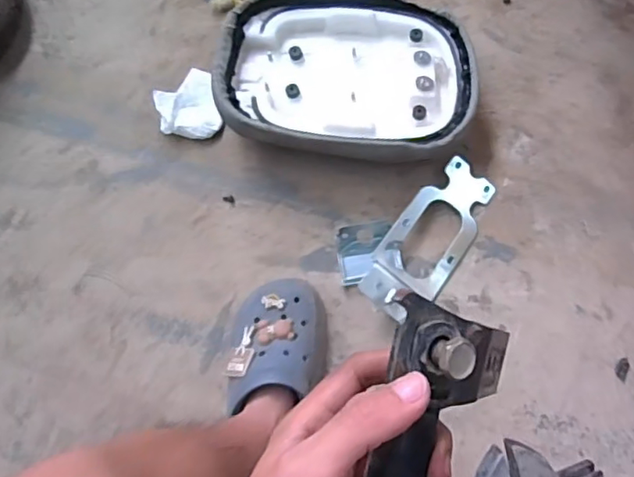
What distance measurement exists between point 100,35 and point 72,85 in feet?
0.349

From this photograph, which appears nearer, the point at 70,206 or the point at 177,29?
the point at 70,206

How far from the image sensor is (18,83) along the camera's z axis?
93.2 cm

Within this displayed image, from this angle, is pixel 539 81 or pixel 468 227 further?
pixel 539 81

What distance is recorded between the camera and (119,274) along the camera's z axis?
0.809 m

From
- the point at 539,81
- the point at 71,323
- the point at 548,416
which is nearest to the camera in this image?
the point at 548,416

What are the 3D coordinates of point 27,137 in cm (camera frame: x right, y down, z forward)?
(-41.6, -15.0, 89.2)

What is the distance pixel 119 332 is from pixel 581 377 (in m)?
0.587

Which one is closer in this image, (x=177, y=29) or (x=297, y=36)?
(x=297, y=36)

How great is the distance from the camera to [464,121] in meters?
0.773

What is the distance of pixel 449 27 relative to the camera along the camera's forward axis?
2.759ft

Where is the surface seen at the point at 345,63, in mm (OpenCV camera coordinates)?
(44, -259, 845)

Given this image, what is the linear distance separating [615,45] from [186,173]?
72.2cm

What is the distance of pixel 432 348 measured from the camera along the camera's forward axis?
0.257 metres

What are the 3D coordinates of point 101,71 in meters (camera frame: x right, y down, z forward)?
(-0.335, -0.265, 0.944)

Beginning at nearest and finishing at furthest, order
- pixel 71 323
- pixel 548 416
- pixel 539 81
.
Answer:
pixel 548 416
pixel 71 323
pixel 539 81

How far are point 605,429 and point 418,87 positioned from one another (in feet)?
1.658

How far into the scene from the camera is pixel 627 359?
28.44 inches

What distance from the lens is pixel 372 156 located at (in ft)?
2.549

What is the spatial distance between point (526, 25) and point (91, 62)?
0.717m

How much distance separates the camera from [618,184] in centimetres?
84.0

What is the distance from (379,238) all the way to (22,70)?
616 mm

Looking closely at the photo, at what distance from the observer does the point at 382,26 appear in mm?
855
